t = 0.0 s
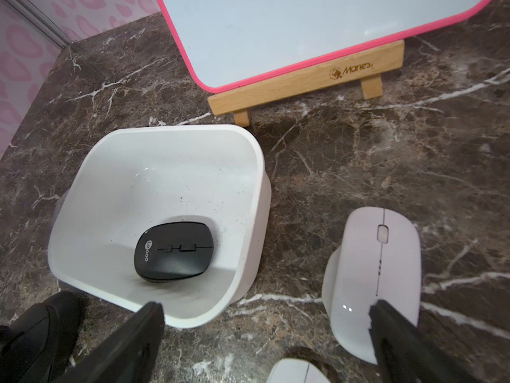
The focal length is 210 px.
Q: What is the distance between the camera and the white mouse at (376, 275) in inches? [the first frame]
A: approx. 6.1 in
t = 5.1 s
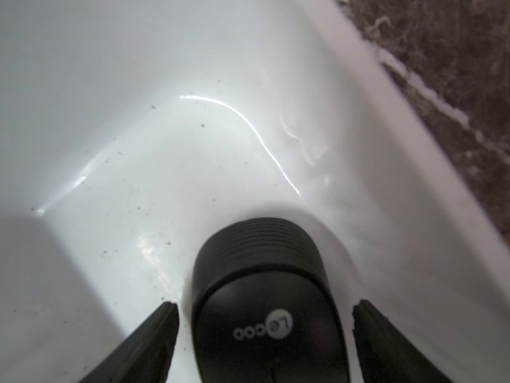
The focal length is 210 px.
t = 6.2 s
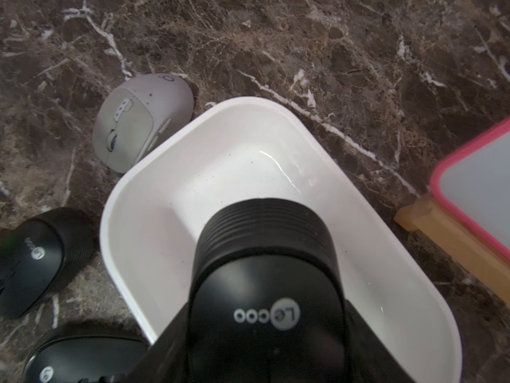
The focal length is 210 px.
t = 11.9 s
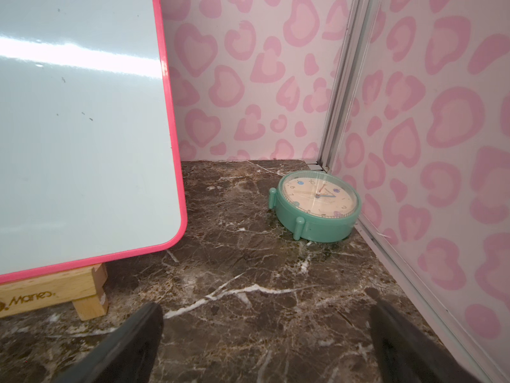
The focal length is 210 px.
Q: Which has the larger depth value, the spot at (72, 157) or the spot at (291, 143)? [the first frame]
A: the spot at (72, 157)
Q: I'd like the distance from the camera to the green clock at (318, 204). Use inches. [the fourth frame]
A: approx. 11.8 in
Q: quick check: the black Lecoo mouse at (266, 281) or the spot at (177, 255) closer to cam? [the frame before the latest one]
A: the black Lecoo mouse at (266, 281)
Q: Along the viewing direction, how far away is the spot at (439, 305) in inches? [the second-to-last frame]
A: approx. 5.5 in
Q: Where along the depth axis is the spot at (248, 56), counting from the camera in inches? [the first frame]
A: approx. 8.7 in
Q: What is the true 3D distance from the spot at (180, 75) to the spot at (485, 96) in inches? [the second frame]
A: approx. 5.9 in
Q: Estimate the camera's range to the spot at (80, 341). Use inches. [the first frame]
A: approx. 10.7 in
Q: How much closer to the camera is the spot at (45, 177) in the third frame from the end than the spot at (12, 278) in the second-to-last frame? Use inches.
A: 2.9 in
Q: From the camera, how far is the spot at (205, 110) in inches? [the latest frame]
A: approx. 17.8 in
